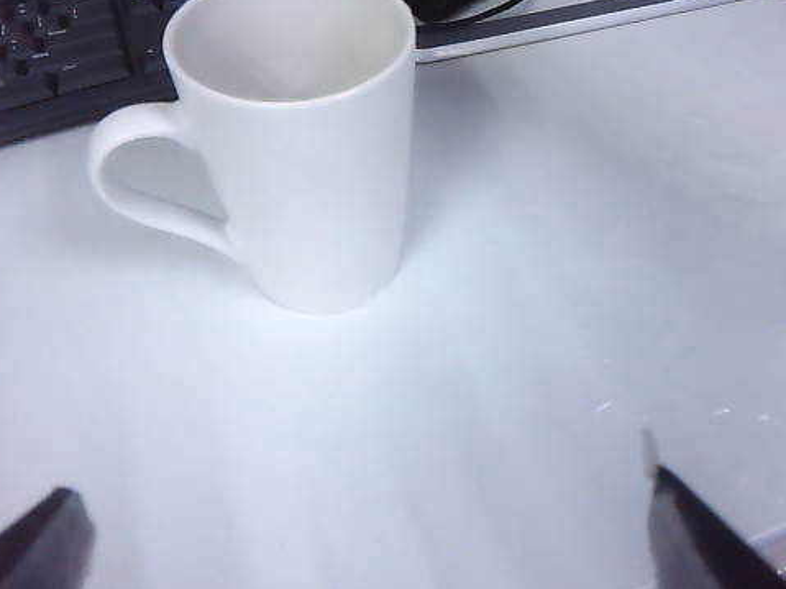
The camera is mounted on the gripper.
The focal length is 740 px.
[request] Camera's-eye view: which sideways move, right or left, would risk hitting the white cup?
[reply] Left
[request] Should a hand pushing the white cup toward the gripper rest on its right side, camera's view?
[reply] No
